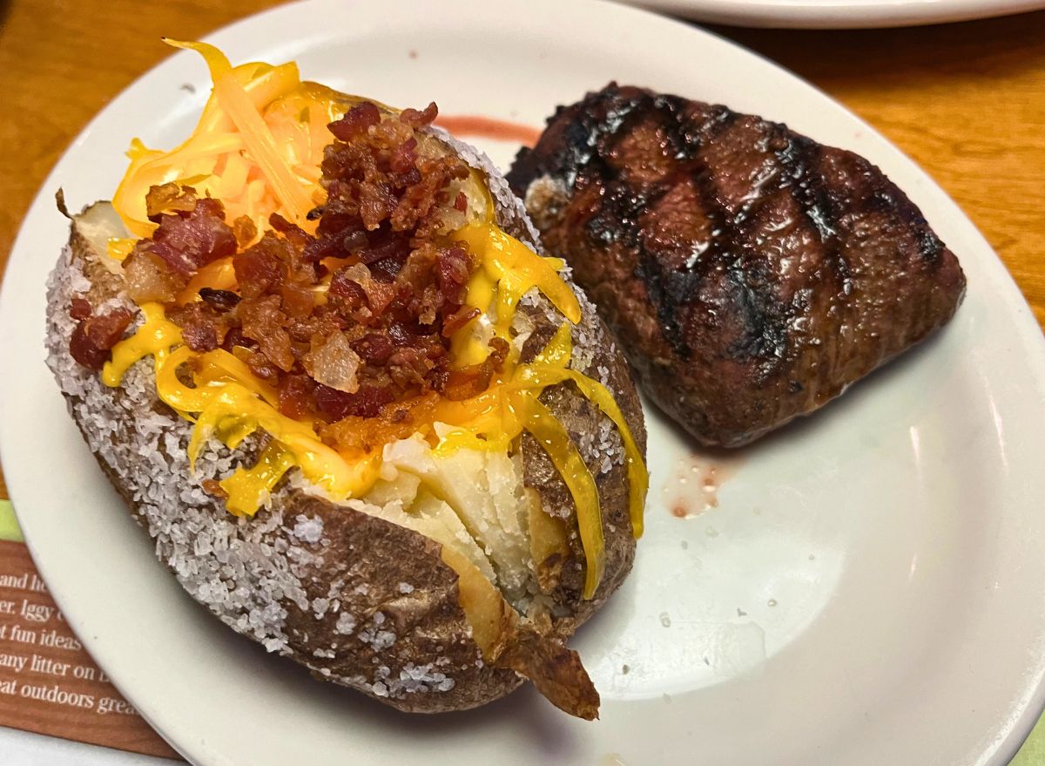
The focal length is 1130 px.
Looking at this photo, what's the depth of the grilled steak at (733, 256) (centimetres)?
22.5

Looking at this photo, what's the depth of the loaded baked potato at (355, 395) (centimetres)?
18.0

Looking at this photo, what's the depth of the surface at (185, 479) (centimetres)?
18.2

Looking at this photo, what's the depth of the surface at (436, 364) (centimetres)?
18.3

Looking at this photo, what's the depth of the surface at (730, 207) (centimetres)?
22.9

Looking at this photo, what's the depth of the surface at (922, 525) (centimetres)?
22.4

